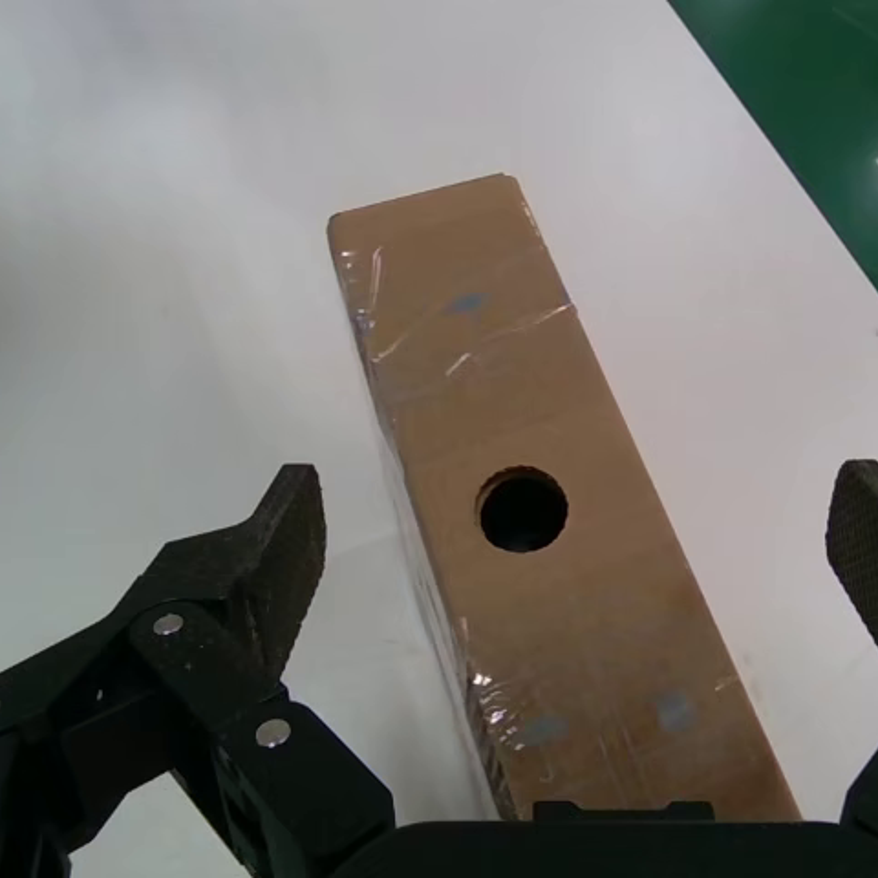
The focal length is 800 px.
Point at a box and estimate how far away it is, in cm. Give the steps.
Position in the image: (536, 531)
Opposite edges: (422, 580), (649, 481)
Size in pixels = √((649 − 422)² + (580 − 481)²) = 248 px
Actual size ≈ 5.0 cm
Distance from the camera = focal length × actual size ÷ size in pixels = 800 × 5.0 ÷ 248 = 16.1 cm
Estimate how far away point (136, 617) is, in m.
0.10
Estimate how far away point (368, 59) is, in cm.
53.9
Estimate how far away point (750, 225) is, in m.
0.50
